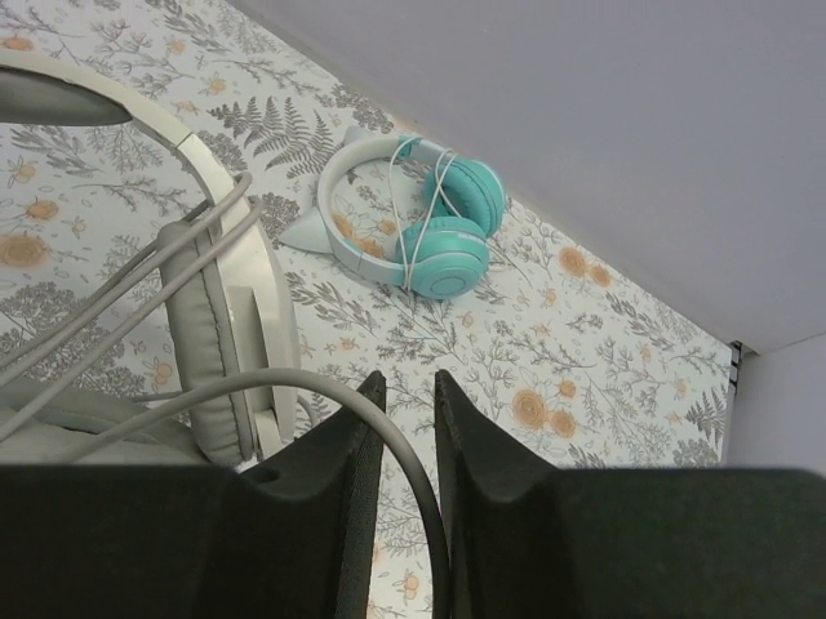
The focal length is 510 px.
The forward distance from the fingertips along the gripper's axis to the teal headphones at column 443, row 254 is 24.7 cm.
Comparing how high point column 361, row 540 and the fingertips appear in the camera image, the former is lower.
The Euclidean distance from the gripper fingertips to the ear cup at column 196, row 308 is 10.0 cm.
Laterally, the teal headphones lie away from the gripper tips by 2.6 cm right.
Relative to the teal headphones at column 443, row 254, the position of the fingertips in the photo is lower.
